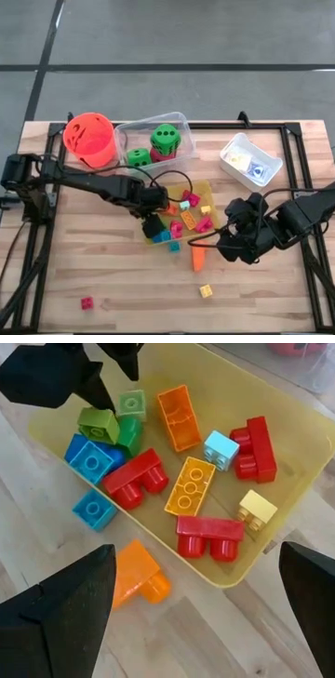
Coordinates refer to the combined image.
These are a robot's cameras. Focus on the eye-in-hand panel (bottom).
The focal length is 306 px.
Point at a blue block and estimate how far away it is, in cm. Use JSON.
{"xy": [94, 510], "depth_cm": 31.9}
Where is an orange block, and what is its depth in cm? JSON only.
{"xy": [138, 575], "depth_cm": 28.0}
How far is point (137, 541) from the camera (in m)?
0.291
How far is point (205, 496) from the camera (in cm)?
31.4
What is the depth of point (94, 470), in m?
0.303
